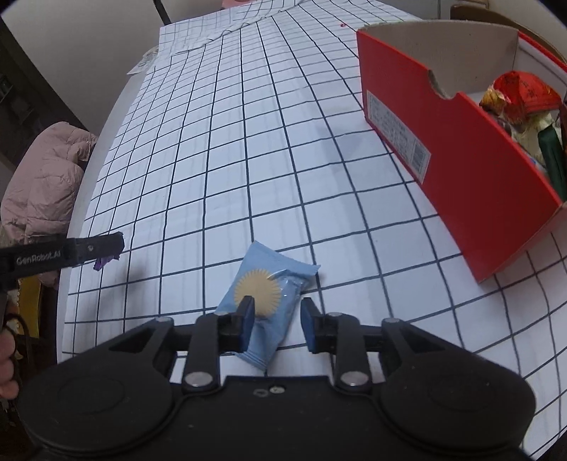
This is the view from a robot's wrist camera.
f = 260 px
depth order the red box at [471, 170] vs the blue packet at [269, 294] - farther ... The blue packet
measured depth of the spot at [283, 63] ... 14.4 in
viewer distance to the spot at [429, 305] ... 6.5 in
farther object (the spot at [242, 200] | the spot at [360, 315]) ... The spot at [242, 200]
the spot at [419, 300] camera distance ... 6.6 in
